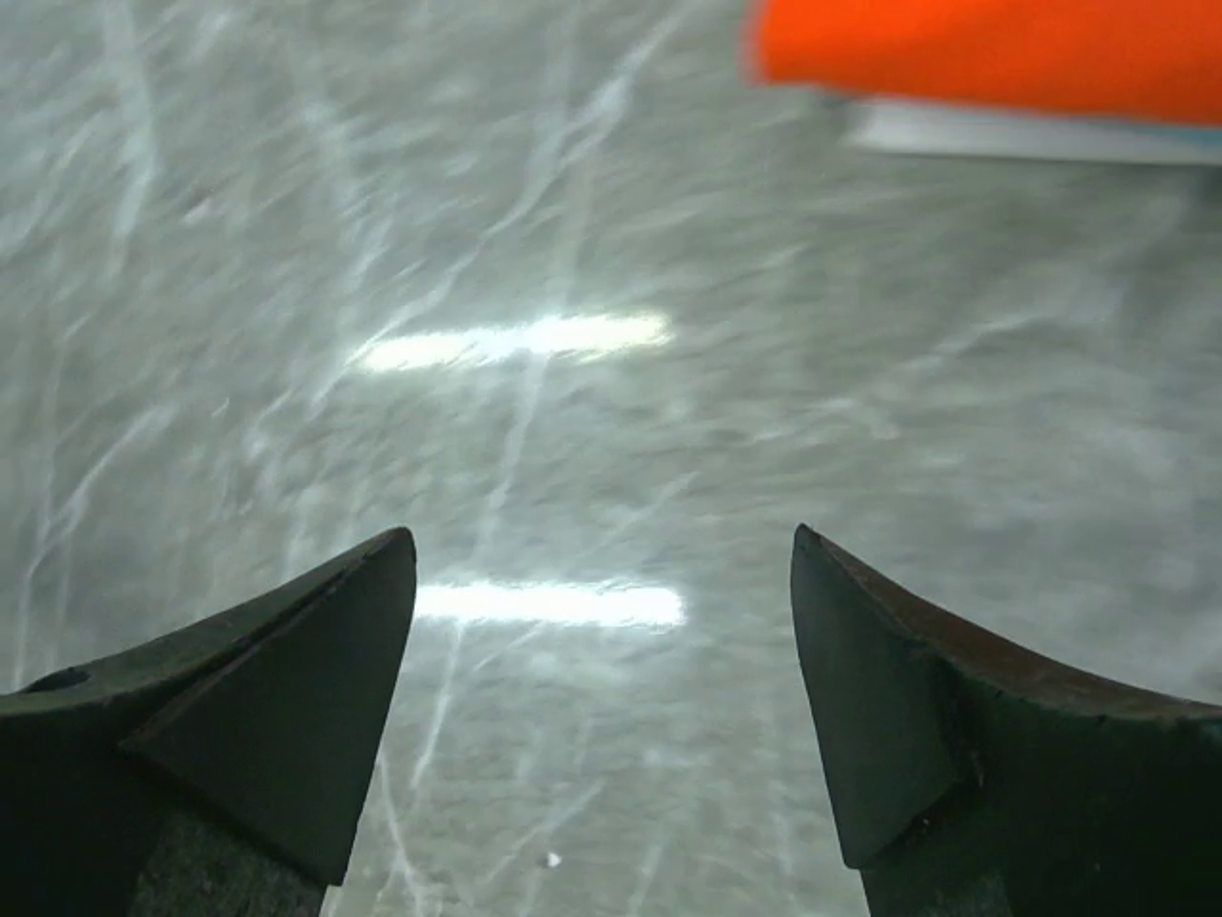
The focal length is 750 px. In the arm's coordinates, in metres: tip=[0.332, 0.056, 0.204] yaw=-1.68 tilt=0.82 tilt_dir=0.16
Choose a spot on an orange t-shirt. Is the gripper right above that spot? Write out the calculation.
Orange t-shirt: pixel (974, 48)
Spot straight below the gripper: (739, 459)
Offset right in the image ≈ 0.078 m
Offset up in the image ≈ 0.128 m
Image right, in the arm's axes = (cos(yaw), sin(yaw)) = (cos(-1.68), sin(-1.68)) = (-0.109, -0.994)
Image up, in the arm's axes = (-sin(yaw), cos(yaw)) = (0.994, -0.109)
Move = offset right * image right + offset up * image up = 0.078 * (-0.109, -0.994) + 0.128 * (0.994, -0.109) = (0.119, -0.091) m
Target = tip + move = (0.332, 0.056) + (0.119, -0.091) = (0.451, -0.035) m
Distance to move = sqrt(0.119^2 + (-0.091)^2) = 0.150 m
Lined up (within 0.02 m)? 0.150 >= 0.02, so no
